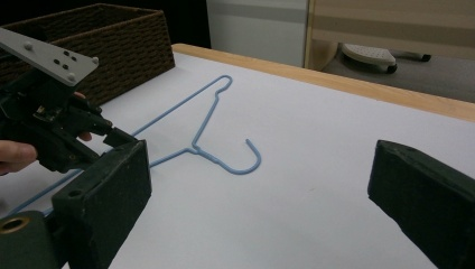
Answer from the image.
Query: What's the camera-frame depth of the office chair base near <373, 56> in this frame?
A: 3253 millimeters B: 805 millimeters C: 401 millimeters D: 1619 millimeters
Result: D: 1619 millimeters
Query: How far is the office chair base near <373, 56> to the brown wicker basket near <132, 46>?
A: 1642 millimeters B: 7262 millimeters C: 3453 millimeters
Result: A: 1642 millimeters
